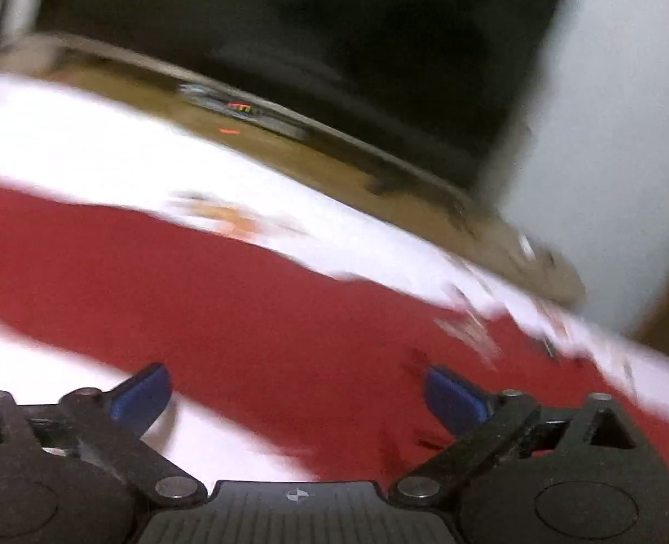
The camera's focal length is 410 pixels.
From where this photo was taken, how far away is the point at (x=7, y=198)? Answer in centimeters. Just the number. 19.4
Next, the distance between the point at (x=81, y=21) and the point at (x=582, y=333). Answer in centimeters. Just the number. 116.8
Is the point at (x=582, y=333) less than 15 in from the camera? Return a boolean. false
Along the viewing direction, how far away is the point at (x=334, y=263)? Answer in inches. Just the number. 12.5
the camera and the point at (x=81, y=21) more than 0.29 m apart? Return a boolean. true
